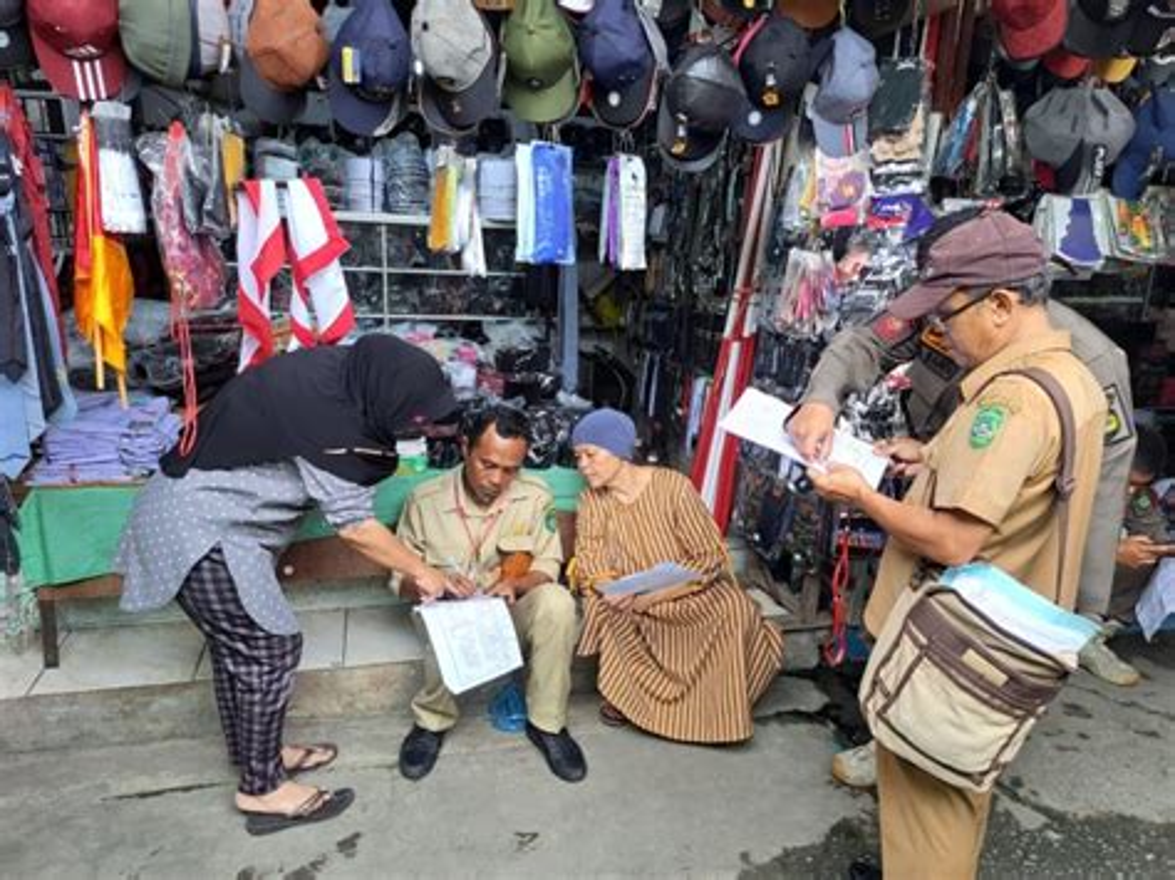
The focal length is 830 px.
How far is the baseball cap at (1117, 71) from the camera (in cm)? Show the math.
Endpoints: (1098, 70), (1134, 70)
True span ~ 15.1 cm
Span in the image = 1134 - 1098 = 36 px
Distance from the camera = focal length * true span / span in the image = 830 * 15.1 / 36 = 348.1 cm
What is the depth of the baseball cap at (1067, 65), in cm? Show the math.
Endpoints: (1045, 55), (1086, 73)
True span ~ 18.5 cm
Span in the image = sqrt((1086 - 1045)**2 + (73 - 55)**2) = 45 px
Distance from the camera = focal length * true span / span in the image = 830 * 18.5 / 45 = 341.2 cm
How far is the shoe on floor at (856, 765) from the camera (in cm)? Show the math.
Endpoints: (865, 743), (865, 789)
True span ~ 16.0 cm
Span in the image = 789 - 743 = 46 px
Distance from the camera = focal length * true span / span in the image = 830 * 16.0 / 46 = 288.7 cm
